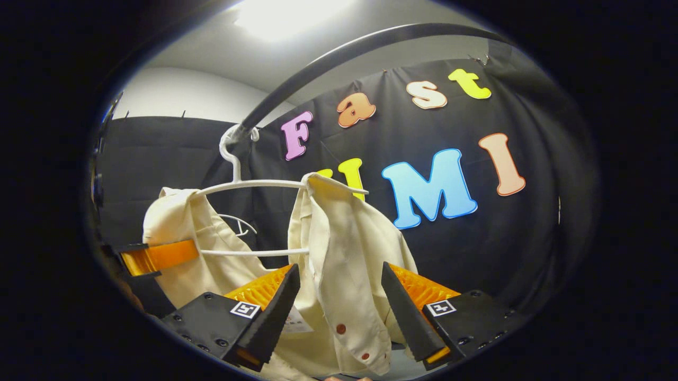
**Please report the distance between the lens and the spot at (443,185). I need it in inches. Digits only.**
22.2

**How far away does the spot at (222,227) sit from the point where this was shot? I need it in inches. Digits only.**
7.1

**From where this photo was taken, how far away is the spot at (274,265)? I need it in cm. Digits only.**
85.9

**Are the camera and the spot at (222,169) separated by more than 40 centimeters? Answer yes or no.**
yes

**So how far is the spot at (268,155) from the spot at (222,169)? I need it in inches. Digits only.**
16.2

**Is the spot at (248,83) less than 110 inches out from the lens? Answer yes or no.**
yes

